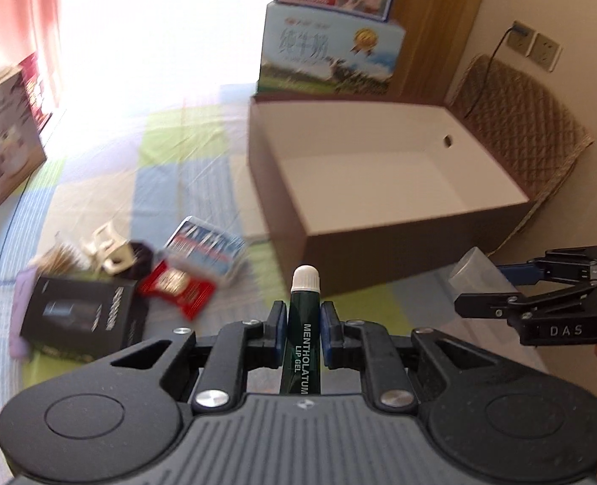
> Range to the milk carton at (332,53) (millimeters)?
~539 millimeters
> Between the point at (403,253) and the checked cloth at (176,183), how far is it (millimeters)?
~323 millimeters
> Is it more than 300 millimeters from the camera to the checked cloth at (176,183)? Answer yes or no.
yes
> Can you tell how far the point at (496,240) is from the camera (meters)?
~0.39 meters
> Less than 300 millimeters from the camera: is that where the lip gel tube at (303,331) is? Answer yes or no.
yes
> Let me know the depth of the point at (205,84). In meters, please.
~0.63 meters
